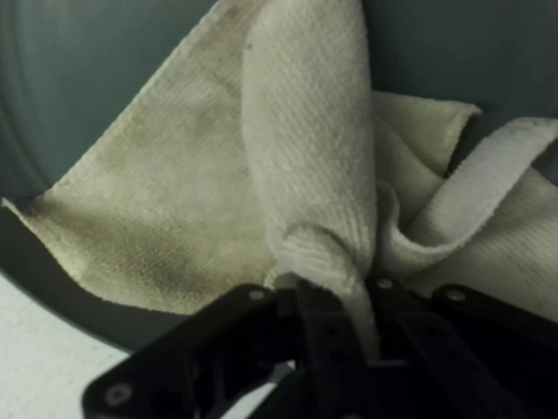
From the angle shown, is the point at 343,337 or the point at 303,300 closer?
the point at 343,337

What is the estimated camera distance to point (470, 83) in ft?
0.54

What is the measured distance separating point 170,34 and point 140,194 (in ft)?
0.22

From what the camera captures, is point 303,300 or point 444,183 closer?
point 303,300

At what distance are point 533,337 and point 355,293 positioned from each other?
0.139ft

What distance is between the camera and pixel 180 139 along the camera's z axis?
173mm

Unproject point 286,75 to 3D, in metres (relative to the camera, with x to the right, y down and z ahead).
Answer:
(0.002, -0.044, 0.141)

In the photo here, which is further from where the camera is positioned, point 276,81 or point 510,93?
point 510,93

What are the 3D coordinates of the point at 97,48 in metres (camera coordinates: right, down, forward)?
(-0.070, -0.062, 0.160)

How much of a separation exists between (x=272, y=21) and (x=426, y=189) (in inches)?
3.38

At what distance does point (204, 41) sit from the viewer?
0.16m

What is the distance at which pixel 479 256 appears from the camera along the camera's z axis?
164mm

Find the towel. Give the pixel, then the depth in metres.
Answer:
[307, 116], 0.140 metres

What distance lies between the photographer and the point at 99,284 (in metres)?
0.18

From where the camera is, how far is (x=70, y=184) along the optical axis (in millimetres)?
180

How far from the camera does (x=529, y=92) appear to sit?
164 millimetres

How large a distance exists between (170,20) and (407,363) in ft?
0.45

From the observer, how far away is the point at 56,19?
15.7 centimetres
